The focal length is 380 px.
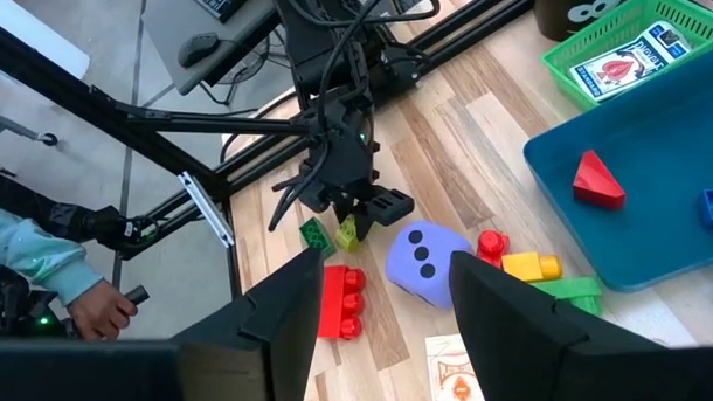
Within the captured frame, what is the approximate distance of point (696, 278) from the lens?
0.372 m

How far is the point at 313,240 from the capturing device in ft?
1.878

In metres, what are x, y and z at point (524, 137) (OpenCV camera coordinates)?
(0.228, -0.086, 0.518)

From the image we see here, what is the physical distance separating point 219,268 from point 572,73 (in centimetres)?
173.9

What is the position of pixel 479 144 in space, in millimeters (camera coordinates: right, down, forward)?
(176, -80, 544)

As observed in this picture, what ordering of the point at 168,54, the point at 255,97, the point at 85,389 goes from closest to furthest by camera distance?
the point at 85,389 < the point at 168,54 < the point at 255,97

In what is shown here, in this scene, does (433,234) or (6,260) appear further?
(6,260)

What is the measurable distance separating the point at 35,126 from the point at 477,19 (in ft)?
15.463

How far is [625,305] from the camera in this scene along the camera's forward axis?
387 mm

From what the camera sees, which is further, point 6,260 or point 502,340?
point 6,260

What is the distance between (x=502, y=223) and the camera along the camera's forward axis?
48.0cm

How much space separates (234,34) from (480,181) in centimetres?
67.9

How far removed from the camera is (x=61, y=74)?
48.0 cm

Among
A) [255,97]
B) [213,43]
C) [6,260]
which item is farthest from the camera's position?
[255,97]

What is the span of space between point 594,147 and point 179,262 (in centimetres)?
203.0

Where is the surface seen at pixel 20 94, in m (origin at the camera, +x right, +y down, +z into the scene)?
(-3.801, -1.204, 4.188)

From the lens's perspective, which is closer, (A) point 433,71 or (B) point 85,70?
(A) point 433,71

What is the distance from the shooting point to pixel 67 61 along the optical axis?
3670mm

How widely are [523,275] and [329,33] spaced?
0.333 m

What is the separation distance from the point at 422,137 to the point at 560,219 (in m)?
0.234

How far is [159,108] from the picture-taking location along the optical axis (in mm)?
2857

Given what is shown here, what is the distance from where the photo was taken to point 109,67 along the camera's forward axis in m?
3.611

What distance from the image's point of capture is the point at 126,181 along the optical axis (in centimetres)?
264.8
